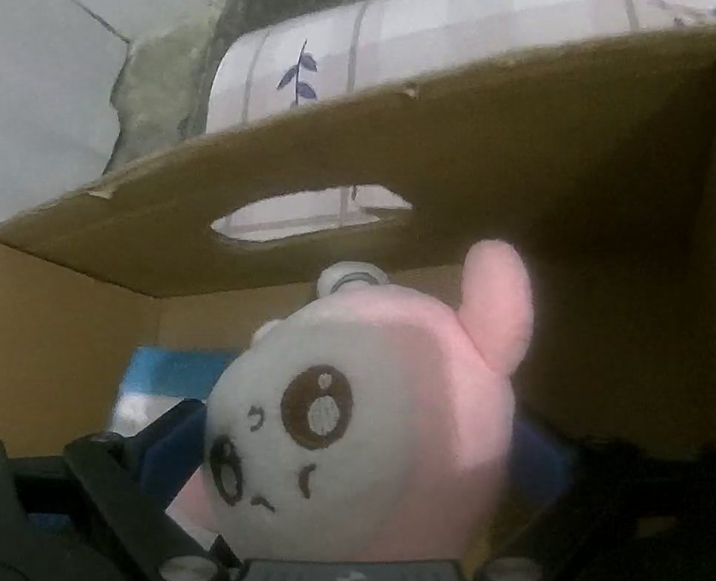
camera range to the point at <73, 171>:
105cm
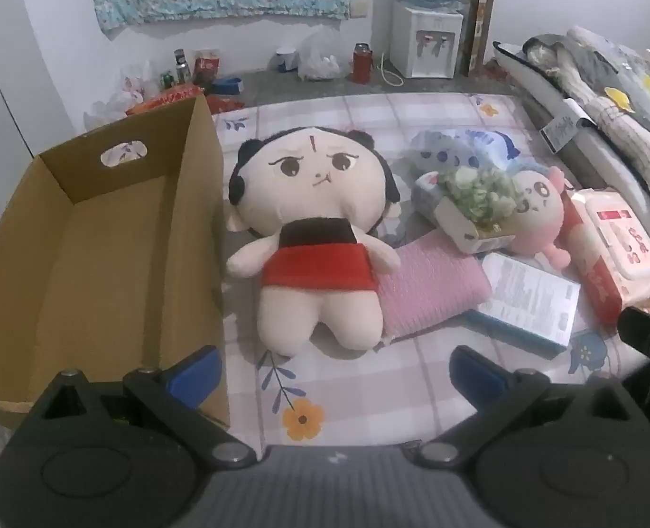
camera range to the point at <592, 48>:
44cm
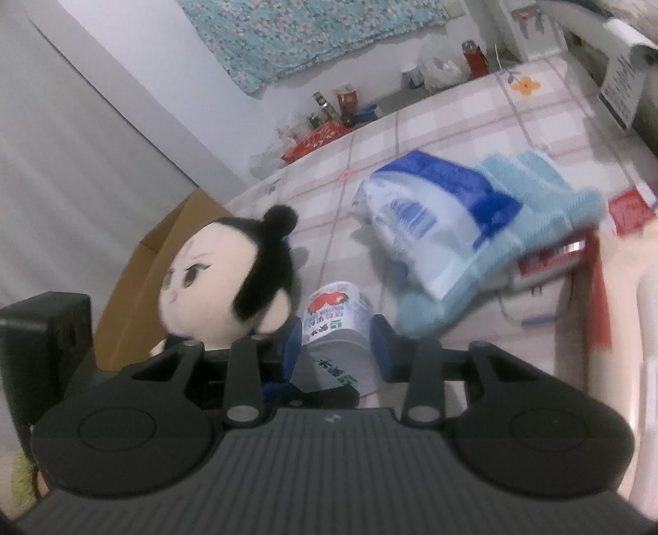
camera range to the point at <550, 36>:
85cm
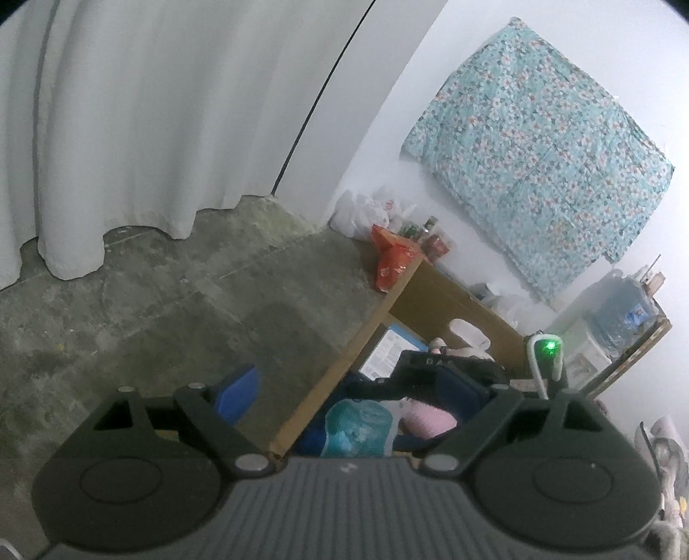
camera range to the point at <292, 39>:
83cm
